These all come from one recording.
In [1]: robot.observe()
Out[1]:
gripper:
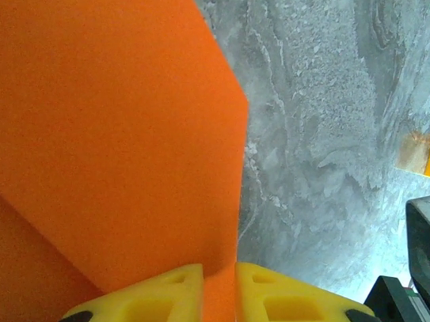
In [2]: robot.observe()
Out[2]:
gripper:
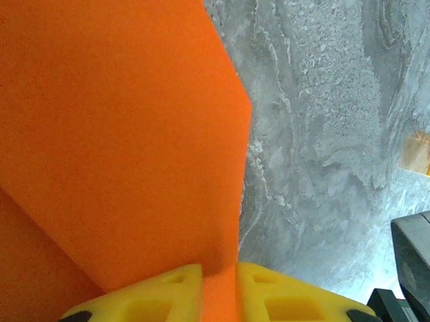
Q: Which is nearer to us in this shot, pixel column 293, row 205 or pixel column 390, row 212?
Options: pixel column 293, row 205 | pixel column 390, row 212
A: pixel column 293, row 205
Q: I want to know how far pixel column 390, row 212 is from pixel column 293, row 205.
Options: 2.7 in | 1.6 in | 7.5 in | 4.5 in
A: 7.5 in
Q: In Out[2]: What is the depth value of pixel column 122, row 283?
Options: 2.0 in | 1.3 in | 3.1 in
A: 3.1 in
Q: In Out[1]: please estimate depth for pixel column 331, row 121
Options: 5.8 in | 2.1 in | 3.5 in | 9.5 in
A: 5.8 in
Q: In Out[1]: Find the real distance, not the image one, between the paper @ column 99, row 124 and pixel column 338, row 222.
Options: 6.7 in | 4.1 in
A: 6.7 in
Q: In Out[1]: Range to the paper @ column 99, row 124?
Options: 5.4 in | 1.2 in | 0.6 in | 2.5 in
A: 2.5 in
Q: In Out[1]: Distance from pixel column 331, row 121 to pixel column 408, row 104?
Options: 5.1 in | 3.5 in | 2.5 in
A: 5.1 in
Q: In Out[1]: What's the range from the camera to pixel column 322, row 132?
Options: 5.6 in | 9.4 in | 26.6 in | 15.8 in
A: 5.6 in
